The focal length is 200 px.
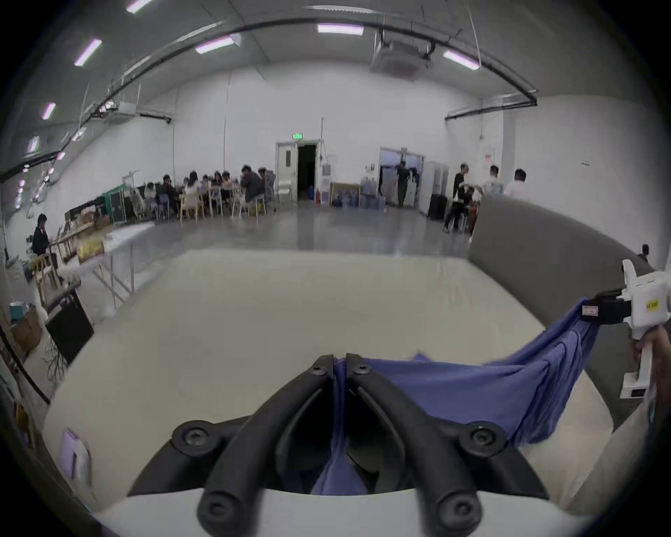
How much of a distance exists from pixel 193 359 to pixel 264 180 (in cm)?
475.5

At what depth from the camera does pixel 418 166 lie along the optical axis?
620.2cm

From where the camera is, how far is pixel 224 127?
201.06 inches

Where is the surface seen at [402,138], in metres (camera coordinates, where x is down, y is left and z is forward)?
(-4.568, -2.322, 5.723)

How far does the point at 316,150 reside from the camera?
591.4 cm

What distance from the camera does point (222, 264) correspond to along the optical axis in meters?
0.988

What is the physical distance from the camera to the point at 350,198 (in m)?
6.109

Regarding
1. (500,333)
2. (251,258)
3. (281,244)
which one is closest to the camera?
(500,333)

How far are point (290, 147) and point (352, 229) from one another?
4.233 metres

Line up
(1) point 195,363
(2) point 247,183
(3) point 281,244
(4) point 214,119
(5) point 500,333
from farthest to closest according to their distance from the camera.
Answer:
(4) point 214,119
(2) point 247,183
(3) point 281,244
(5) point 500,333
(1) point 195,363

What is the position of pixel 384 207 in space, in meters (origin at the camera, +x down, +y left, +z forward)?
(-2.034, -1.595, 6.227)

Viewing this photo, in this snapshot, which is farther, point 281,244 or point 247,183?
point 247,183

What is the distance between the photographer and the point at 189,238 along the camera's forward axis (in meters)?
3.004

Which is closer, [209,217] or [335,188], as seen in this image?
[209,217]

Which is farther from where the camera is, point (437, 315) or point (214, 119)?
point (214, 119)

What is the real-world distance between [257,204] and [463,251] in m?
4.625

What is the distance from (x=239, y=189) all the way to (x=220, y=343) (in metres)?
4.810

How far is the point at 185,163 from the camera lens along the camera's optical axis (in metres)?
5.436

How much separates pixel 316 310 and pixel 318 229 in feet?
10.689

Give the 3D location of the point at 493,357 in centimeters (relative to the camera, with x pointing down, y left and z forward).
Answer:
(30.0, -53.2, 49.0)

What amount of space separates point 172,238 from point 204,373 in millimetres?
3927

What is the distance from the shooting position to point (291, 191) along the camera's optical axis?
643.2 cm

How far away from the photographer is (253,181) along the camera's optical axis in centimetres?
394.8
